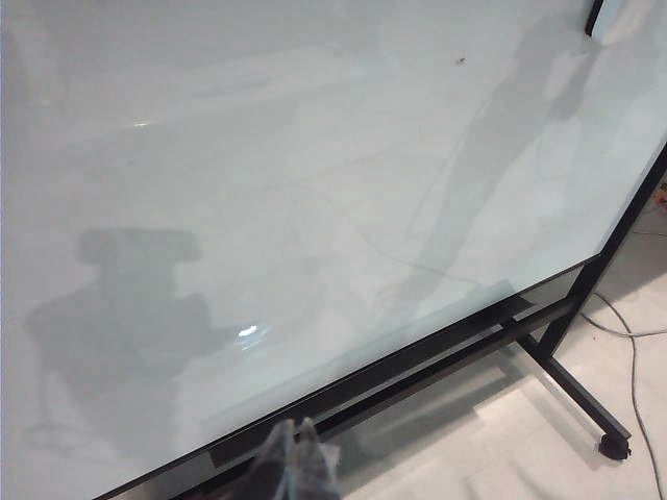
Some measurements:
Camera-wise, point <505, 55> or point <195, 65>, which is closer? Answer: point <195, 65>
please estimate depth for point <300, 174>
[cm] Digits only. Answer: 41.6
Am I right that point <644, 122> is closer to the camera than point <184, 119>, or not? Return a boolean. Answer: False
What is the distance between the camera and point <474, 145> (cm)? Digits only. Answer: 52.4
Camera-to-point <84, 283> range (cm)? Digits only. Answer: 36.7
